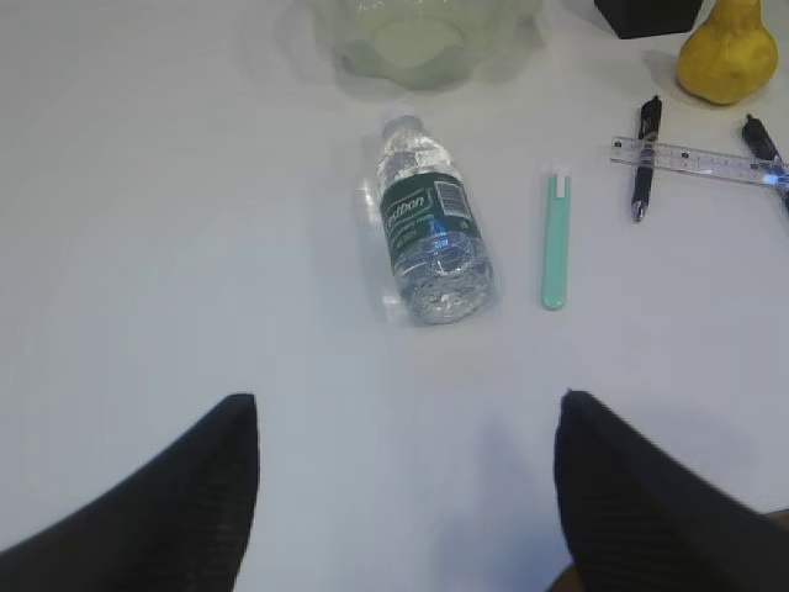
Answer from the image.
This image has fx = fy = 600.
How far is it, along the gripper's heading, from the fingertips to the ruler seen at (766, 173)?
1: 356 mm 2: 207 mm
1
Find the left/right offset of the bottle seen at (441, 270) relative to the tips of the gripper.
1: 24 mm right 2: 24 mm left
1
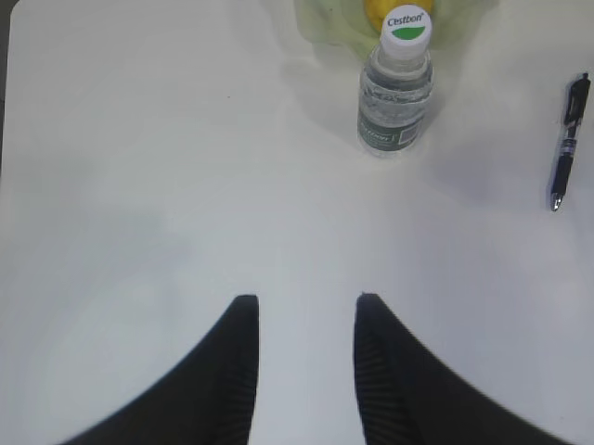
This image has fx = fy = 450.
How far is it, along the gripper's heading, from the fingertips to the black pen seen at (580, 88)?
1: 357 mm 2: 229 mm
1
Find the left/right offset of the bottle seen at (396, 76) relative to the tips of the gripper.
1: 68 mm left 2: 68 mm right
2
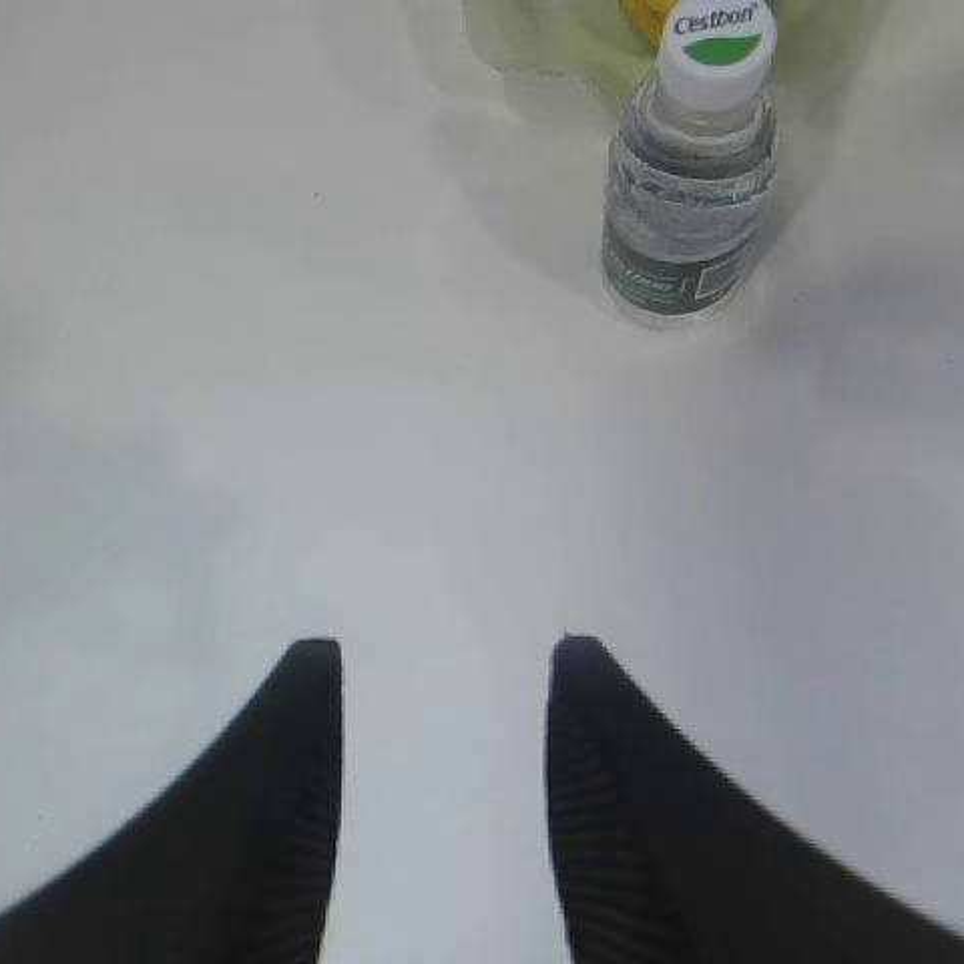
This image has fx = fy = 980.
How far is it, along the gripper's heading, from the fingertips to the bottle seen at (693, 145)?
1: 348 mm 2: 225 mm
2
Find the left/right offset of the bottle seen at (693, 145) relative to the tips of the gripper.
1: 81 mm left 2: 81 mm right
2
